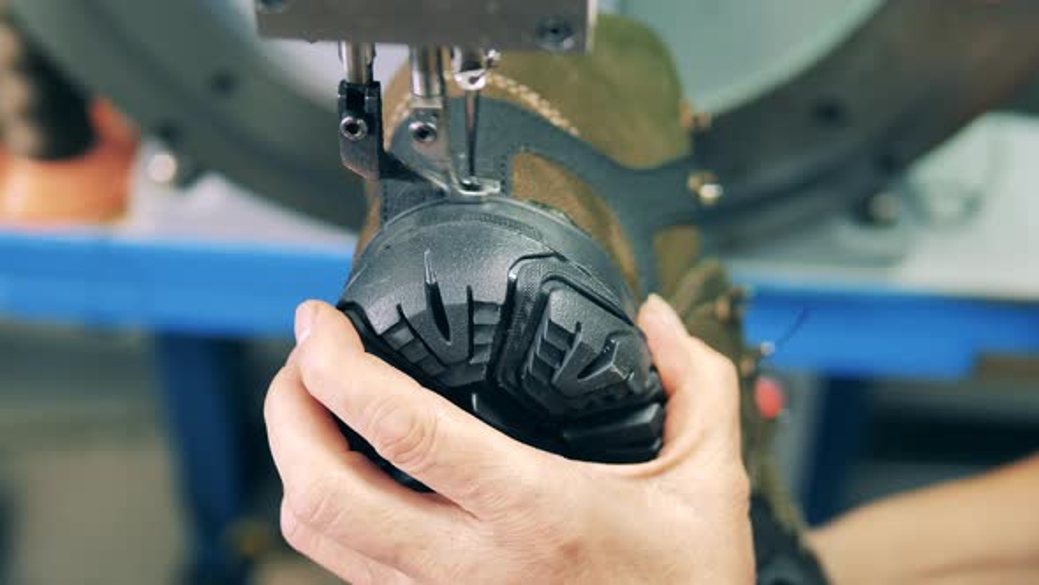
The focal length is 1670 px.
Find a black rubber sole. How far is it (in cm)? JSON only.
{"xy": [513, 325], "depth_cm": 48.9}
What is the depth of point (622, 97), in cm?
61.1
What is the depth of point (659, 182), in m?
0.618
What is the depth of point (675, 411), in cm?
55.0
